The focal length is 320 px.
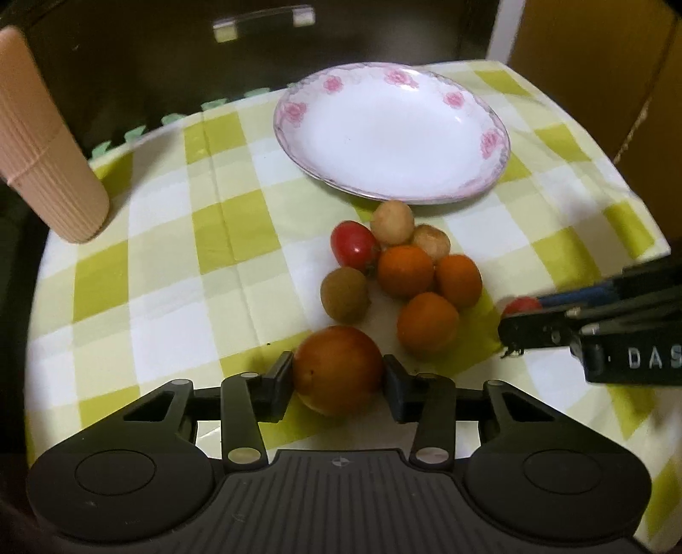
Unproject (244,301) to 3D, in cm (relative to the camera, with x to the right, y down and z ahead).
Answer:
(-5.7, 0.8, 18.7)

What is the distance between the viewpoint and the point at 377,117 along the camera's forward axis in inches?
9.93

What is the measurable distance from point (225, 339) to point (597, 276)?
27.9 cm

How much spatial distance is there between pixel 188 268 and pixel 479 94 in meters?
0.338

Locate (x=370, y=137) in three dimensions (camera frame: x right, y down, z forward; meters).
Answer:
(0.025, -0.124, 0.242)

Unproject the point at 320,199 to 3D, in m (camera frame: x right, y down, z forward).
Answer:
(-0.014, -0.064, 0.222)

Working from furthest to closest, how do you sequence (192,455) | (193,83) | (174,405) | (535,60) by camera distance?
(535,60) → (193,83) → (174,405) → (192,455)

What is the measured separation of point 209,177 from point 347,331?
18.0 centimetres

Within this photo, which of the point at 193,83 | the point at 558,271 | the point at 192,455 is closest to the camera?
the point at 192,455

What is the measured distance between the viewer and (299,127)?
23.2 cm

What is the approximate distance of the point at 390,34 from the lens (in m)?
0.262

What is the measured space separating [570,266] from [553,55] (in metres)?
0.777

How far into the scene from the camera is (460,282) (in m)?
0.167

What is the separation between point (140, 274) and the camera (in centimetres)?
19.2

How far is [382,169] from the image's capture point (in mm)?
227

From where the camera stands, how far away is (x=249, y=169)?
23.4 centimetres

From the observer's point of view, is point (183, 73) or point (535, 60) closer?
point (183, 73)

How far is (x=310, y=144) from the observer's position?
9.01 inches

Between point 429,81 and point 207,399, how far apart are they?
0.312m

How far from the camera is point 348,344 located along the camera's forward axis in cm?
13.1

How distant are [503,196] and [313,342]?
197 mm

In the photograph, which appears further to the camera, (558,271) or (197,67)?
(197,67)

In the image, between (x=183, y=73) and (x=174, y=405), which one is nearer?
(x=174, y=405)
